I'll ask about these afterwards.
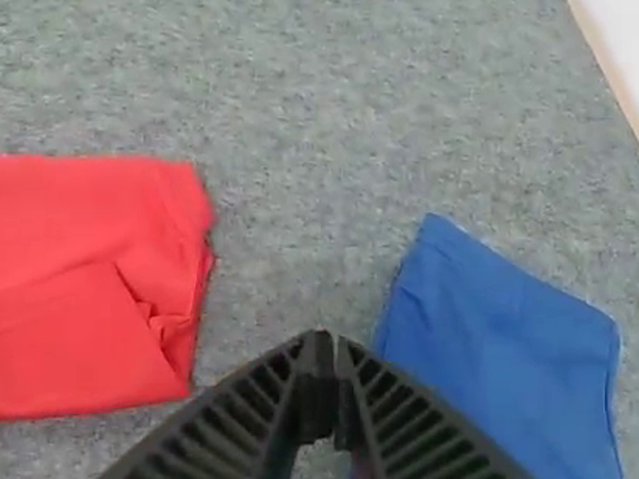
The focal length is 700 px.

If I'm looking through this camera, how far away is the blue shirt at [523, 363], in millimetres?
392 millimetres.
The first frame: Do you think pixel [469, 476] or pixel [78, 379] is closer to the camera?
Pixel [469, 476].
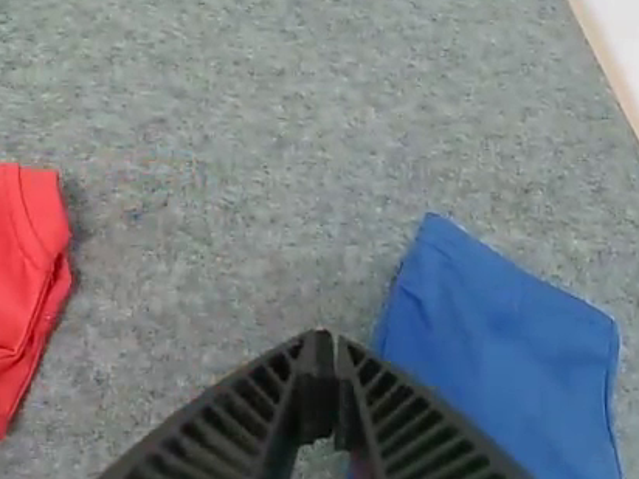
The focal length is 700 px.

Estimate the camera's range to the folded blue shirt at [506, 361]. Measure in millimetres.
387 millimetres.
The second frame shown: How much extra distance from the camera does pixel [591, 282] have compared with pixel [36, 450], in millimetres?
149 millimetres.
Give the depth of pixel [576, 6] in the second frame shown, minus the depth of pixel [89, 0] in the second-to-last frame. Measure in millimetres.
162 millimetres.
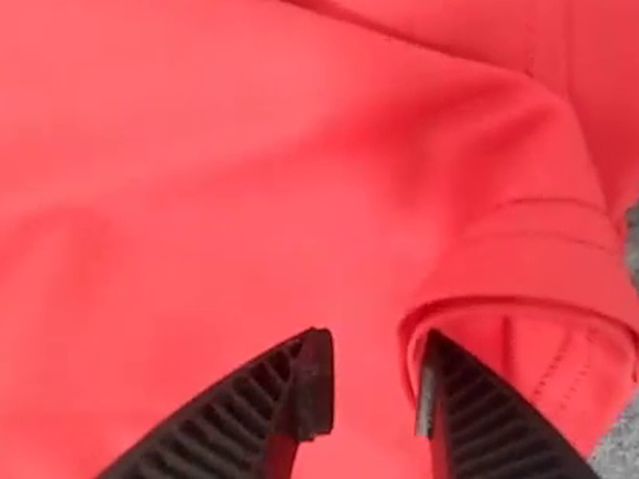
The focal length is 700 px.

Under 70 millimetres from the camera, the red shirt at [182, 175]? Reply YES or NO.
NO.
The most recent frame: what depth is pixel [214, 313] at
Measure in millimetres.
175 millimetres.
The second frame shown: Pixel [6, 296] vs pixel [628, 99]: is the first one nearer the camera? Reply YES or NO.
YES.
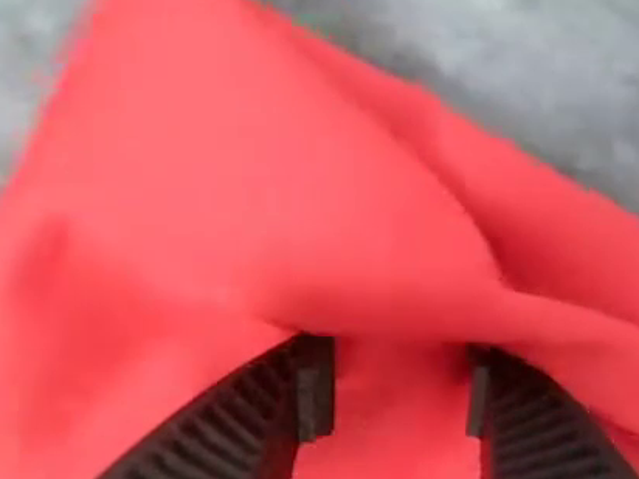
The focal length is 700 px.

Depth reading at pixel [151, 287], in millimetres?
140 millimetres.
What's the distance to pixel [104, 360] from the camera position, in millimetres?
146 millimetres.
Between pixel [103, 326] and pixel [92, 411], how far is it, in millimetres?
19 millimetres.
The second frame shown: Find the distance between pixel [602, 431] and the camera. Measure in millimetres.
394 millimetres.
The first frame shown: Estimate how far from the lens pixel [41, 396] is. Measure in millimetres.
323 millimetres.
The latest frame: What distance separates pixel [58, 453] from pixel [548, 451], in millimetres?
104 millimetres.
